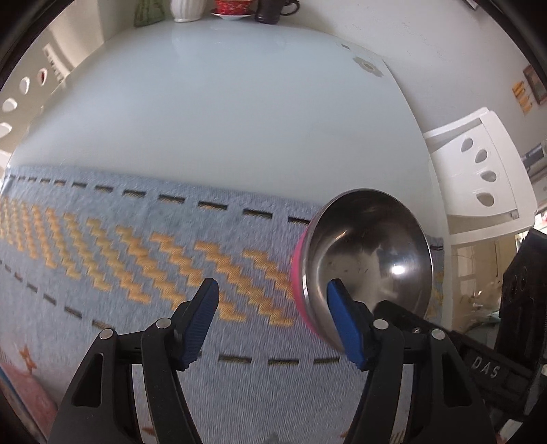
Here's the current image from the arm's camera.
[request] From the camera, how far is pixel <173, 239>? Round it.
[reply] The depth is 16 cm.
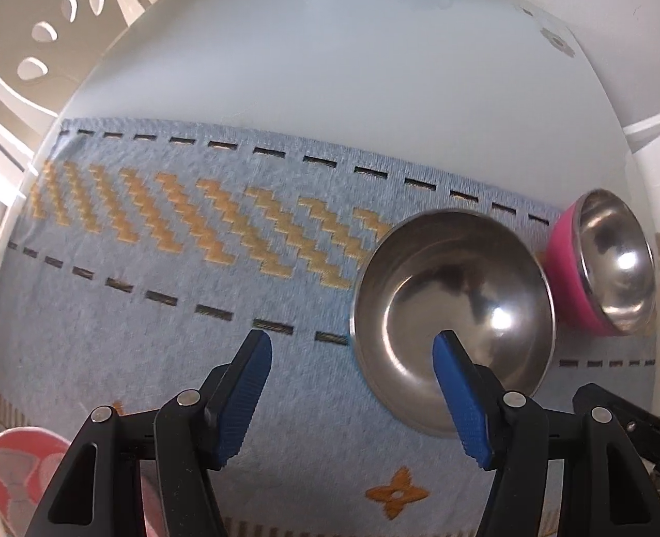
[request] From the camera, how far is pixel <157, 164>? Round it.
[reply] The depth is 22 cm.
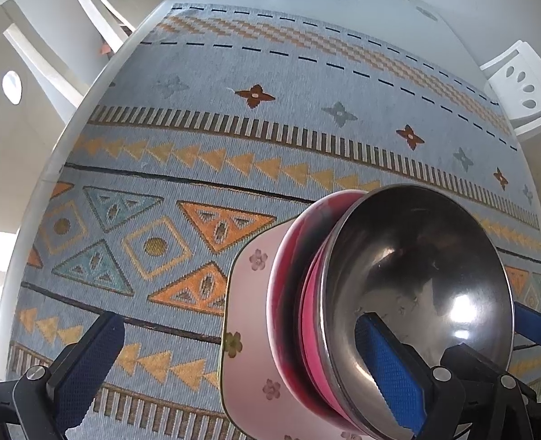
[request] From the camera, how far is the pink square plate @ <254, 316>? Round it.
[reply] The depth is 16 cm.
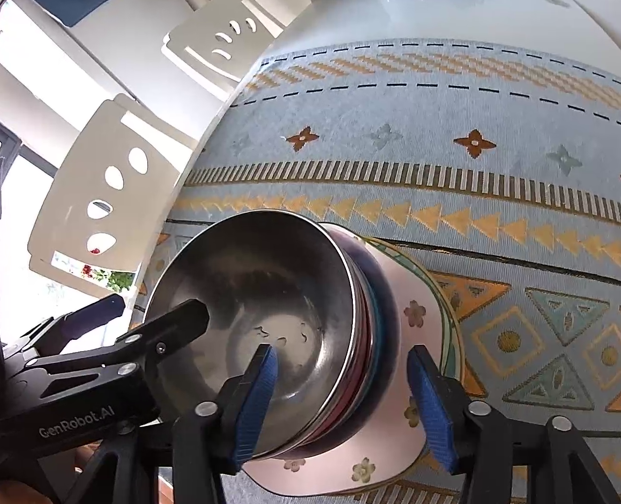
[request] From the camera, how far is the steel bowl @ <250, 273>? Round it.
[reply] The depth is 16 cm.
